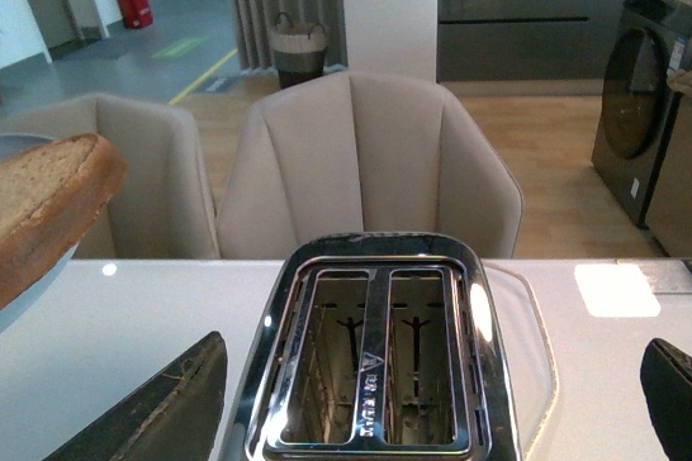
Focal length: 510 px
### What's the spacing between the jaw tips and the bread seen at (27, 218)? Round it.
Approximately 0.16 meters

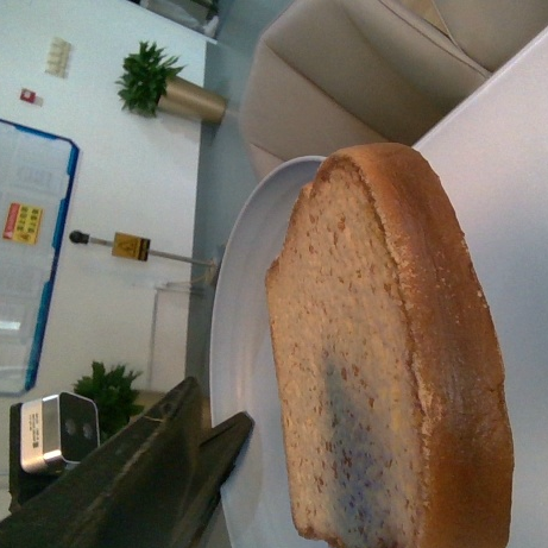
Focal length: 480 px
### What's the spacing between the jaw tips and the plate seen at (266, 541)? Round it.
Approximately 0.19 meters

